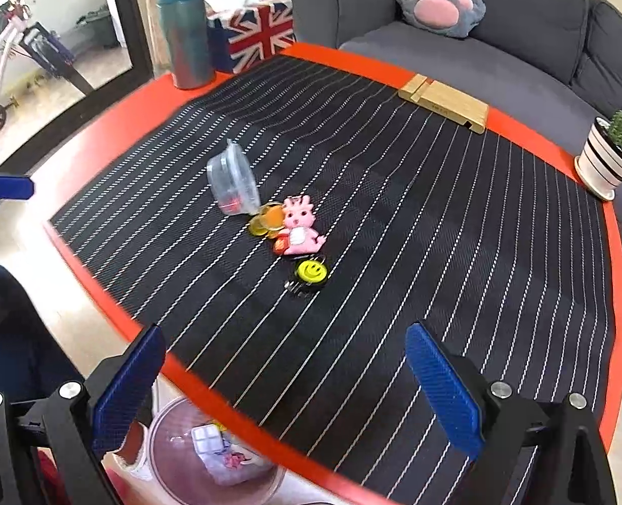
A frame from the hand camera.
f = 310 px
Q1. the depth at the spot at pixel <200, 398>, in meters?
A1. approximately 0.178 m

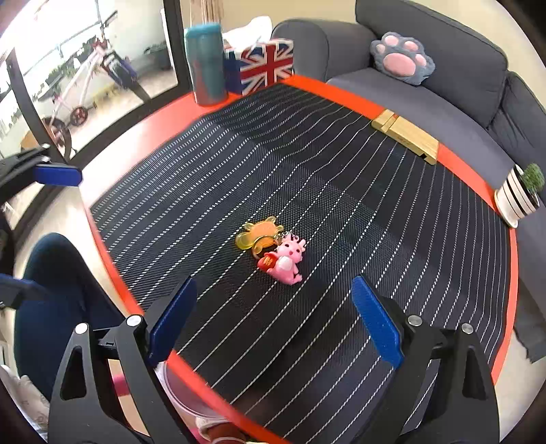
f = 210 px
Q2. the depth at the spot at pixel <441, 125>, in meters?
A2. approximately 0.415 m

